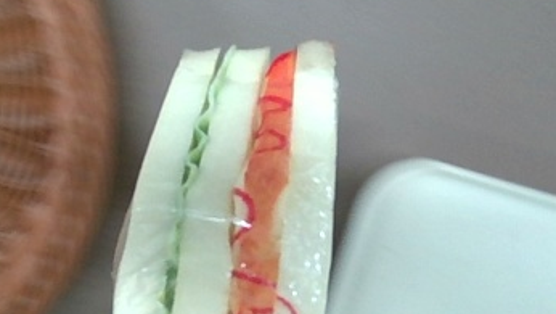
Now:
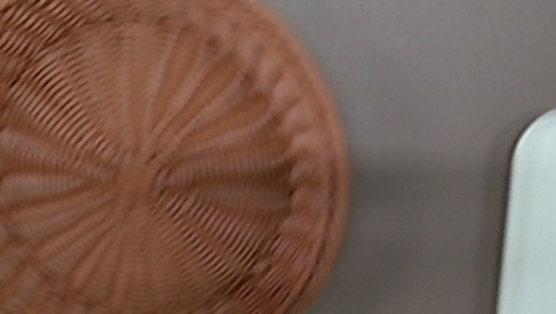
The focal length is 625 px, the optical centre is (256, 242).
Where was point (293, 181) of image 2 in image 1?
[48, 159]
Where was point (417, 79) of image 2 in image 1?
hidden
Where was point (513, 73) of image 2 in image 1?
[380, 97]
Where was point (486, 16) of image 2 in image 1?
[363, 9]
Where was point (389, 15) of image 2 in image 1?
out of view
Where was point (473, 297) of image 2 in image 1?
out of view
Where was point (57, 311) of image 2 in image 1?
out of view
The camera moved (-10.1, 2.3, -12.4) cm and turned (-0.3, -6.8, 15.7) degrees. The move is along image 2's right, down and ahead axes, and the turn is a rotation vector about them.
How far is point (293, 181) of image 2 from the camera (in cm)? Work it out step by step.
Match in image 1: (48, 159)
Lens distortion: small
Without the rotation = (48, 159) rotated by (0.3, 6.8, -15.7) degrees = (112, 206)
Shift in x = 112 - 293 = -181 px
Pixels from centre = 112 - 256 = -144 px
Depth = (focal length * move right - pixels from centre * move ahead) / shift = (625 * (-10.1) - (-144) * (-12.4)) / (-181) = (-6312.5 - 1785.6) / (-181) = -8098.1 / (-181) = 44.7 cm
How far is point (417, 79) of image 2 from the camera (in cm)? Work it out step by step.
Match in image 1: hidden, so can't triangulate
Depth by eye ~ 43.4 cm
